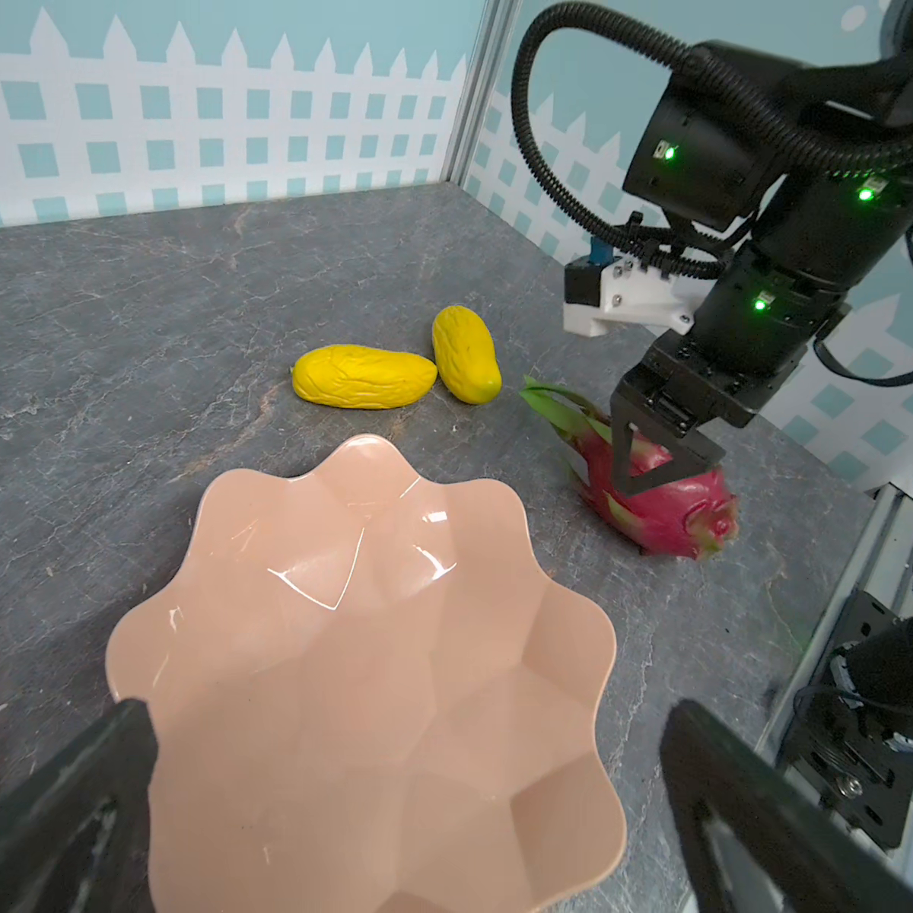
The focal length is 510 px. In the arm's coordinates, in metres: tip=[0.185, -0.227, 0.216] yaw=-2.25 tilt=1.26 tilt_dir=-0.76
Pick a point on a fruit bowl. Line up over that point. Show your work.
Fruit bowl: at (367, 670)
Going straight down, the gripper lands at: (300, 876)
Offset right in the image: about 0.031 m
Offset up in the image: about 0.093 m
Image right, in the arm's axes = (cos(yaw), sin(yaw)) = (cos(-2.25), sin(-2.25)) = (-0.628, -0.778)
Image up, in the arm's axes = (-sin(yaw), cos(yaw)) = (0.778, -0.628)
Move = offset right * image right + offset up * image up = 0.031 * (-0.628, -0.778) + 0.093 * (0.778, -0.628) = (0.053, -0.083) m
New position = tip + move = (0.185, -0.227) + (0.053, -0.083) = (0.238, -0.310) m
Length of the move = sqrt(0.053^2 + (-0.083)^2) = 0.098 m
Already lined up (within 0.02 m)? 0.098 >= 0.02, so no
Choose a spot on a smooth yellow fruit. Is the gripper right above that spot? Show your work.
Smooth yellow fruit: at (341, 375)
Going straight down, the gripper lands at: (300, 876)
Offset right in the image: about -0.003 m
Offset up in the image: about 0.302 m
Image right, in the arm's axes = (cos(yaw), sin(yaw)) = (cos(-2.25), sin(-2.25)) = (-0.628, -0.778)
Image up, in the arm's axes = (-sin(yaw), cos(yaw)) = (0.778, -0.628)
Move = offset right * image right + offset up * image up = -0.003 * (-0.628, -0.778) + 0.302 * (0.778, -0.628) = (0.237, -0.187) m
New position = tip + move = (0.185, -0.227) + (0.237, -0.187) = (0.422, -0.414) m
Length of the move = sqrt(0.237^2 + (-0.187)^2) = 0.302 m
Lined up (within 0.02 m)? 0.302 >= 0.02, so no
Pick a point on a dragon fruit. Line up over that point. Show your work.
Dragon fruit: at (681, 518)
Going straight down, the gripper lands at: (300, 876)
Offset right in the image: about 0.249 m
Offset up in the image: about 0.192 m
Image right, in the arm's axes = (cos(yaw), sin(yaw)) = (cos(-2.25), sin(-2.25)) = (-0.628, -0.778)
Image up, in the arm's axes = (-sin(yaw), cos(yaw)) = (0.778, -0.628)
Move = offset right * image right + offset up * image up = 0.249 * (-0.628, -0.778) + 0.192 * (0.778, -0.628) = (-0.007, -0.314) m
New position = tip + move = (0.185, -0.227) + (-0.007, -0.314) = (0.178, -0.541) m
Length of the move = sqrt((-0.007)^2 + (-0.314)^2) = 0.314 m
Already lined up (within 0.02 m)? 0.314 >= 0.02, so no
